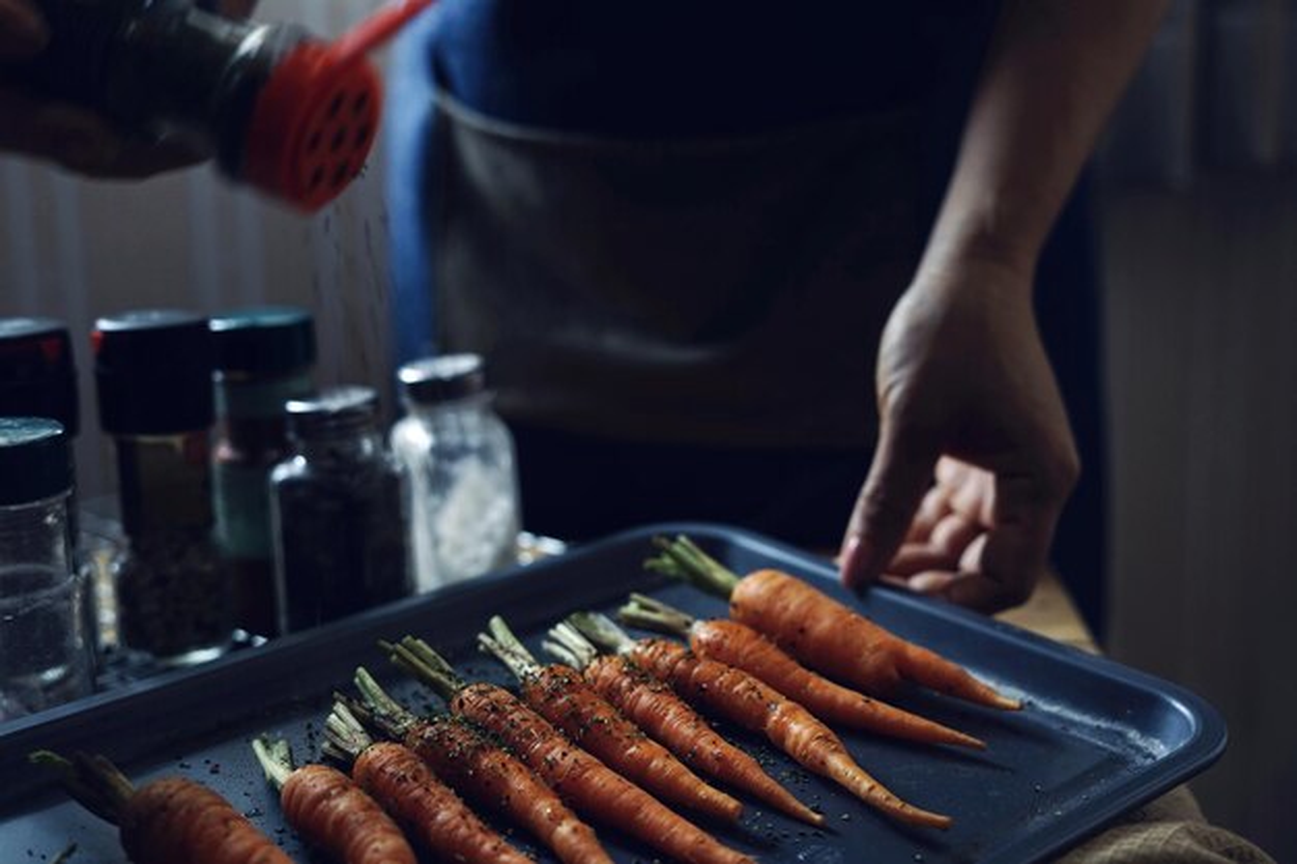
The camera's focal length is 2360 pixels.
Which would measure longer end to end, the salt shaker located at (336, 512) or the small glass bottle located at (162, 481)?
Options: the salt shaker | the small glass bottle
the small glass bottle
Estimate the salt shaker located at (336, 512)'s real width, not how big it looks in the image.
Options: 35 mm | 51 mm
51 mm
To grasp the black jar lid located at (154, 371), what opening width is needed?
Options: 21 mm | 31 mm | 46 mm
46 mm
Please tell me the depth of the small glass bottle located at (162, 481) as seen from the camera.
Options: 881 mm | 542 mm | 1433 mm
881 mm
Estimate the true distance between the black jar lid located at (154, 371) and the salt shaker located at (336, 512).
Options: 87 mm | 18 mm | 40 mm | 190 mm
87 mm
